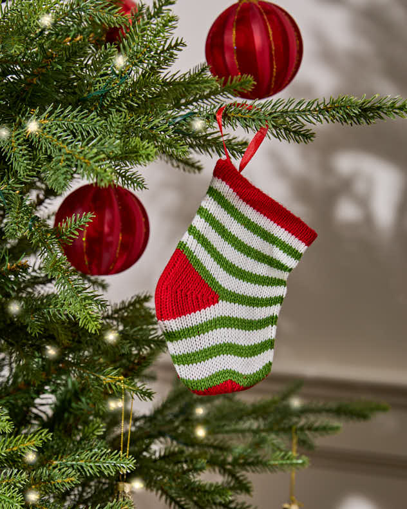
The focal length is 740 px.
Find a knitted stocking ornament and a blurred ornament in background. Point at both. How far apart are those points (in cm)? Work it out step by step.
Knitted stocking ornament: at (228, 281), depth ≈ 60.3 cm
Blurred ornament in background: at (105, 229), depth ≈ 64.9 cm
Gap in the image plane ≈ 11.4 cm
Depth gap = 64.9 − 60.3 = 4.6 cm
Straight-line distance = √(gap in the image plane² + depth gap²) = √(11.4² + 4.6²) = 12.3 cm
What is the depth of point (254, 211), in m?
0.605
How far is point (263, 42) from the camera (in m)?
0.694
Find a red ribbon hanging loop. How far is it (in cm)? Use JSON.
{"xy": [251, 144], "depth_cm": 59.1}
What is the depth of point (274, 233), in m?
0.620
